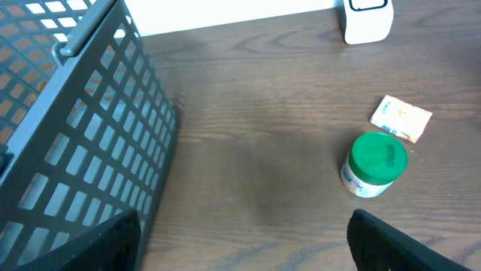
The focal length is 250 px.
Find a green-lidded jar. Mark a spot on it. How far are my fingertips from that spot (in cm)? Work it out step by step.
Where the fingertips would meet: at (240, 222), depth ≈ 9.5 cm
Green-lidded jar: at (374, 165), depth ≈ 30.3 cm
Ahead = object depth − fingertip depth = 30.3 − 9.5 = 20.8 cm
Right of the fingertips ≈ 16.5 cm
Down from the fingertips ≈ 0.4 cm
Distance = √(ahead² + right² + down²) = √(20.8² + 16.5² + 0.4²) = 26.6 cm
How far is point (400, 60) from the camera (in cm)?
47.8
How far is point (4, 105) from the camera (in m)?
0.372
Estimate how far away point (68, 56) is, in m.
0.196
